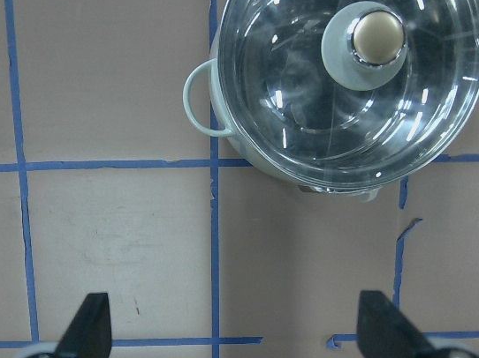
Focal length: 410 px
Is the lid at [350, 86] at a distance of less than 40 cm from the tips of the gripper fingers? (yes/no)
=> yes
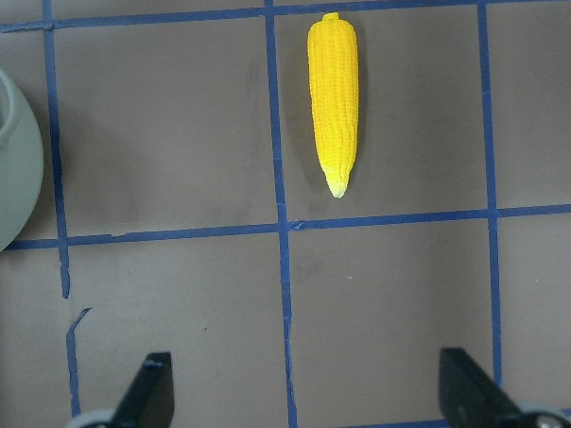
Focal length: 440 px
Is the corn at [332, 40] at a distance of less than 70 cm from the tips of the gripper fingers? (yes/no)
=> yes
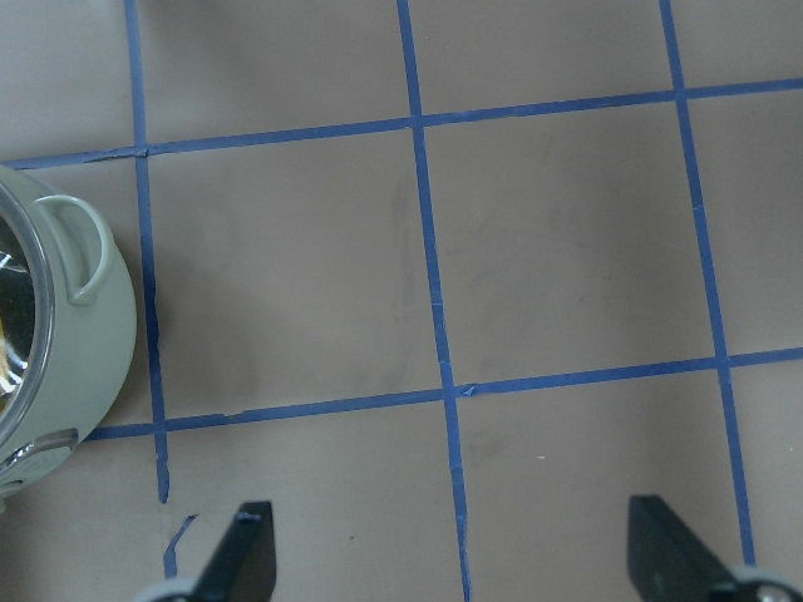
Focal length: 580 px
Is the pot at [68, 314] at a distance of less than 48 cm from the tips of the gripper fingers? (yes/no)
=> yes
